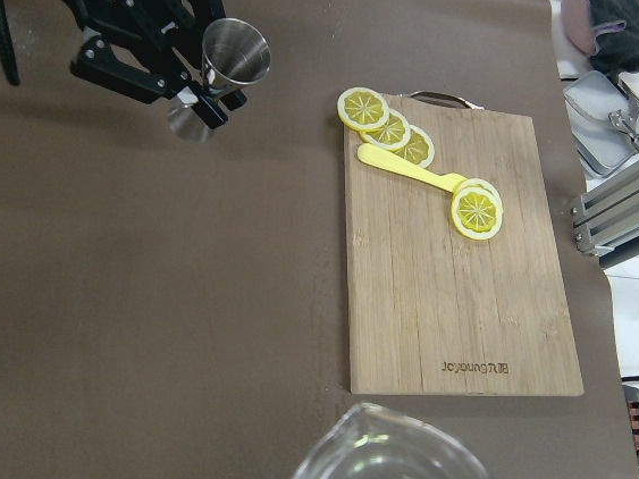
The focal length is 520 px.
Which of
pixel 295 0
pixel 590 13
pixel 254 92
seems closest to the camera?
pixel 254 92

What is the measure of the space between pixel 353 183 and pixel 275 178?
80 mm

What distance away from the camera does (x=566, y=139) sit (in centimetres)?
65.8

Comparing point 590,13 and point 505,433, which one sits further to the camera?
point 590,13

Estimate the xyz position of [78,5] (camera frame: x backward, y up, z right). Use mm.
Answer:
(-350, 155, -159)

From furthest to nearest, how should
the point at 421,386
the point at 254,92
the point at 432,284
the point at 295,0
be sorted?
the point at 295,0 → the point at 254,92 → the point at 432,284 → the point at 421,386

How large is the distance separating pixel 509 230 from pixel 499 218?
2.0 centimetres

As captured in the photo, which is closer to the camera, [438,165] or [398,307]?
[398,307]

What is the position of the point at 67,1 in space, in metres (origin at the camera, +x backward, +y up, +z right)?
(-0.359, 0.162, -0.171)

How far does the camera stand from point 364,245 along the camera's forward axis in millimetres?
516

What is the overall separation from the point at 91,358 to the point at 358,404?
9.06 inches

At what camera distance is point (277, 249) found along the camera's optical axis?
0.510 metres

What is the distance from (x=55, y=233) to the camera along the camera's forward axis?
1.528 ft

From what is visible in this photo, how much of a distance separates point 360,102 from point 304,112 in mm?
62

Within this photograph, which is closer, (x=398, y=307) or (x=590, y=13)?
(x=398, y=307)

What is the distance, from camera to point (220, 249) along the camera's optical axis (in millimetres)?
497

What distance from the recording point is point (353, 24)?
645 millimetres

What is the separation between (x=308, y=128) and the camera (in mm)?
571

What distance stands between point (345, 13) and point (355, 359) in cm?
42.7

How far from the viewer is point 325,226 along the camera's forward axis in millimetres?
532

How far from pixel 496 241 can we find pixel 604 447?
0.757 feet

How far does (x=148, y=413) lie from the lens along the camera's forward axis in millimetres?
431

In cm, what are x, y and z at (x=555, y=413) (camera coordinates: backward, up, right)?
(-51.7, -17.4, 23.5)
